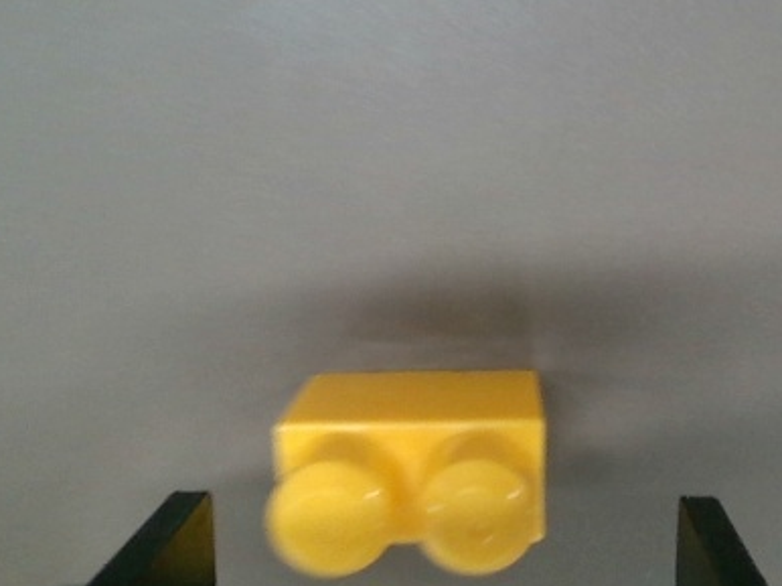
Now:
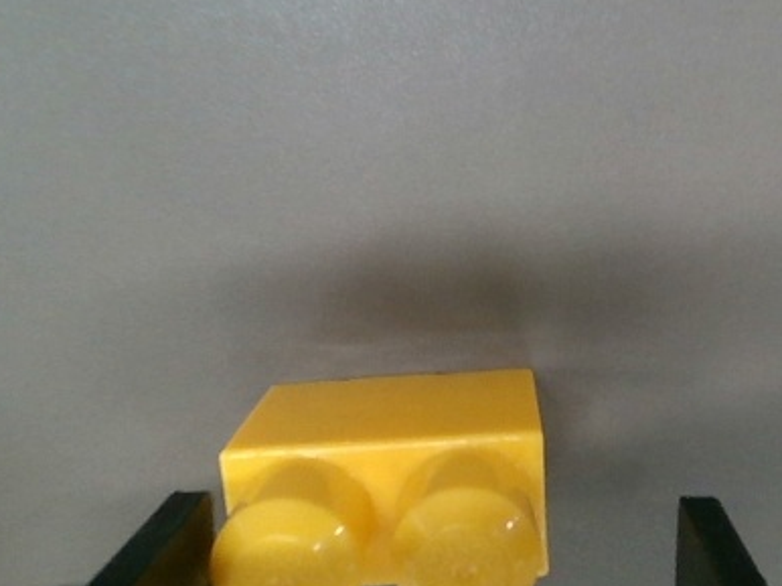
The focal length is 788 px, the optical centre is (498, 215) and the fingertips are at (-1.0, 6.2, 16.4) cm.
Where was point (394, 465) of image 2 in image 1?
[418, 442]
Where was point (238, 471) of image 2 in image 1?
[289, 441]
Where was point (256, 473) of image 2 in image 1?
[304, 443]
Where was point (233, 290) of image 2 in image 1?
[286, 298]
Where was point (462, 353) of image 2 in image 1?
[478, 354]
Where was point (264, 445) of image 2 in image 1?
[311, 421]
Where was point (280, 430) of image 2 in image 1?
[324, 410]
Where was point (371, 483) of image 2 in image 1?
[400, 455]
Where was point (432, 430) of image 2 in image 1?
[451, 416]
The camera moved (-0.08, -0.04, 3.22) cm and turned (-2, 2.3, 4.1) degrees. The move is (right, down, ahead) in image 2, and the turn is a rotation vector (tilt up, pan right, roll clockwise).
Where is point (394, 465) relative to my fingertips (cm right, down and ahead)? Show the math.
In image 1: (418, 442)
Lens distortion: small
Without the rotation = (418, 442) rotated by (2, -2.3, -4.1) degrees = (402, 420)
Shift in y = 420 - 465 = -45 px
Pixels from centre = 420 - 215 = 205 px
Depth = (focal length * move down - pixels from centre * move ahead) / shift = (788 * (-0.04) - 205 * 3.22) / (-45) = (-31.52 - 660.1) / (-45) = -691.62 / (-45) = 15.4 cm
Right of the camera = (x - centre x) * depth / focal length = (394 - 498) * 15.4 / 788 = -2.0 cm
Down from the camera = (y - centre y) * depth / focal length = (465 - 215) * 15.4 / 788 = 4.9 cm
Offset = (right, down, depth) - fingertips = (-2.0, 4.9, 15.4) - (-1.0, 6.2, 16.4) = (-1.0, -1.3, -1.0) cm
Would closing now pinch that exact spot? maybe
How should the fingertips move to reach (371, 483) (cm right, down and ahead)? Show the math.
In image 1: (400, 455)
Lens distortion: small
Without the rotation = (400, 455) rotated by (2, -2.3, -4.1) degrees = (385, 434)
Shift in y = 434 - 483 = -49 px
Pixels from centre = 434 - 215 = 219 px
Depth = (focal length * move down - pixels from centre * move ahead) / shift = (788 * (-0.04) - 219 * 3.22) / (-49) = (-31.52 - 705.18) / (-49) = -736.7 / (-49) = 15.0 cm
Right of the camera = (x - centre x) * depth / focal length = (371 - 498) * 15.0 / 788 = -2.4 cm
Down from the camera = (y - centre y) * depth / focal length = (483 - 215) * 15.0 / 788 = 5.1 cm
Offset = (right, down, depth) - fingertips = (-2.4, 5.1, 15.0) - (-1.0, 6.2, 16.4) = (-1.4, -1.1, -1.4) cm
Would closing now pinch that exact spot? maybe
